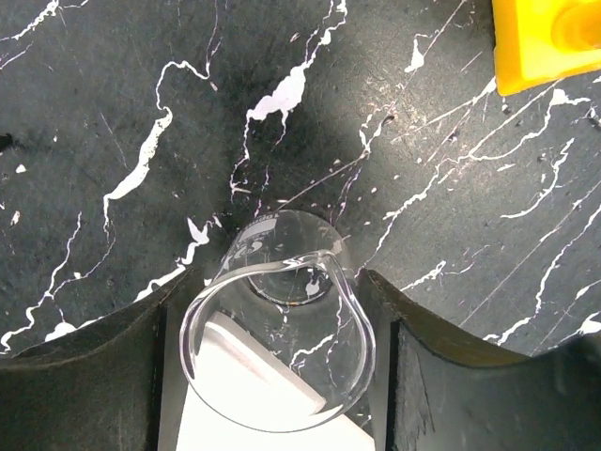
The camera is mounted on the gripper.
Between the point at (138, 394) and the point at (172, 179), what's closest to the camera? Answer in a sentence.
Measured from the camera, the closer of the point at (138, 394) and the point at (172, 179) is the point at (138, 394).
Would the point at (76, 79) be more than 0.26 m from the camera in this shot? (yes/no)
no
Now find how far the point at (254, 52) is from the point at (520, 334). I need it in metres. Answer in a sentence.
Between the point at (520, 334) and the point at (254, 52), the distance is 0.173 m.
Depth ordering question: the point at (254, 52) in front of the point at (520, 334) relative to the camera? (yes/no)
yes
Could you check which is nearer to the camera, the point at (359, 433) or the point at (237, 144)? Answer in a sentence.
The point at (359, 433) and the point at (237, 144) differ in depth, and the closer of them is the point at (237, 144).
